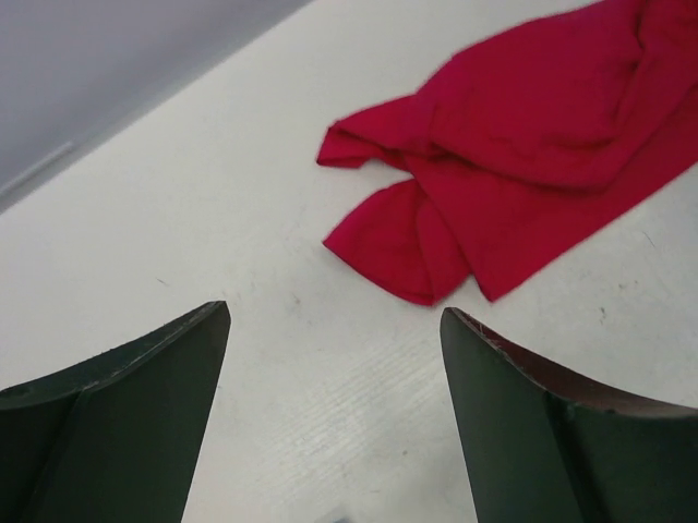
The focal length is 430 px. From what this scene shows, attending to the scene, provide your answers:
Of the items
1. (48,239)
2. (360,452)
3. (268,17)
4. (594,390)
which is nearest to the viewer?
(594,390)

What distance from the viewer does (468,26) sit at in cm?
42.5

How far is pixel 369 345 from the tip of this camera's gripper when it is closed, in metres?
0.201

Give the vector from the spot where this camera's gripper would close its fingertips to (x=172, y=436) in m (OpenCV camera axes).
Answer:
(-0.038, 0.025, -0.044)

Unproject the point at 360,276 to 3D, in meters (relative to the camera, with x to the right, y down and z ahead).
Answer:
(0.012, 0.008, 0.363)

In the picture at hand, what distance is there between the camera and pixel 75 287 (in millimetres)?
417

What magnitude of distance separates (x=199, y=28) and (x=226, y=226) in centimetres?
23.8

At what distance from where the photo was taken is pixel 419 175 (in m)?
0.366

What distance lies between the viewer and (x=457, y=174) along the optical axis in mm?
359

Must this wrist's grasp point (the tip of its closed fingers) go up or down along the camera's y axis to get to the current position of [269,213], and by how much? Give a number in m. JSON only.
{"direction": "up", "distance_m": 0.067}

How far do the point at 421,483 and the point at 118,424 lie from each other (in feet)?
0.898

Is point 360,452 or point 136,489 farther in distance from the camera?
point 360,452

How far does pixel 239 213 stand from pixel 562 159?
28.6cm

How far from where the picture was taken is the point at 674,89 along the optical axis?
1.097ft

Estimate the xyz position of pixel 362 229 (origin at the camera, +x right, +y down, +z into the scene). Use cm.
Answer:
(1.3, -3.1, 36.5)

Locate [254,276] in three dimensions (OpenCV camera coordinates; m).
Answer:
(-0.082, 0.009, 0.383)

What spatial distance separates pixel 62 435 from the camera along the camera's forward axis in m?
0.066

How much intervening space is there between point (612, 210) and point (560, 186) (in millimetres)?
45

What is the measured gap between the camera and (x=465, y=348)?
0.389 ft

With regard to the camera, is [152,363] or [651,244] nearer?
[152,363]

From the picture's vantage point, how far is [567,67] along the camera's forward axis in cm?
35.8

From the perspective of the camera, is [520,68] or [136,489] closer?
[136,489]

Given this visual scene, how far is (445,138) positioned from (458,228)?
7.4cm

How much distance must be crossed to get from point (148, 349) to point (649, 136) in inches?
15.23

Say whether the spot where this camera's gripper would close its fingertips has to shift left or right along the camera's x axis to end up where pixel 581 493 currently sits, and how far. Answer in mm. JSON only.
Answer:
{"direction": "right", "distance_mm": 40}

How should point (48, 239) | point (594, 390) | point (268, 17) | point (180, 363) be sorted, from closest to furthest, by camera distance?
1. point (594, 390)
2. point (180, 363)
3. point (48, 239)
4. point (268, 17)

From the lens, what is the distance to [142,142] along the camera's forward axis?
459mm
